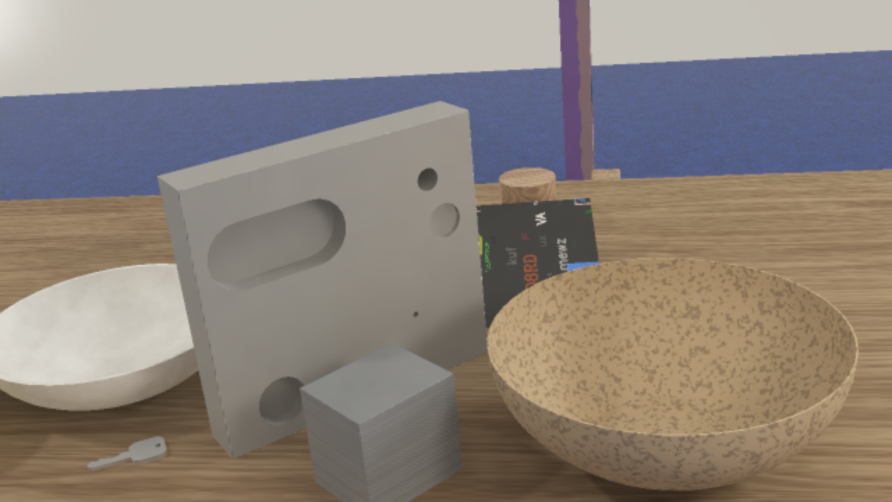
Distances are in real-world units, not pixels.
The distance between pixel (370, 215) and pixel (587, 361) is 17.8 centimetres.
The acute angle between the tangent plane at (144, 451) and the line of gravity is 89 deg.
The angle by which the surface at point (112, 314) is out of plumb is 50 deg.
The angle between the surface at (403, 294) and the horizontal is 90 deg.
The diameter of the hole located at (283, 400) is 3.4 centimetres.
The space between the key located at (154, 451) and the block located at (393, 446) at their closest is 11.3 centimetres.
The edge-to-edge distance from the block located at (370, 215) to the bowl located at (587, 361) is 6.2 centimetres.
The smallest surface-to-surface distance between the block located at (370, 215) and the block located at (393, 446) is 4.9 centimetres.
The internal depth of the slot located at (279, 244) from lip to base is 1.6 centimetres.
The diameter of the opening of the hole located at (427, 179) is 1.6 centimetres.
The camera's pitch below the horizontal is 24 deg.
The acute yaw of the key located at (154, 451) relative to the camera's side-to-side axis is 22 deg.
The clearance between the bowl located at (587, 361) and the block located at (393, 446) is 2.2 centimetres.
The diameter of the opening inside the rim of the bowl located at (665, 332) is 21.1 centimetres.
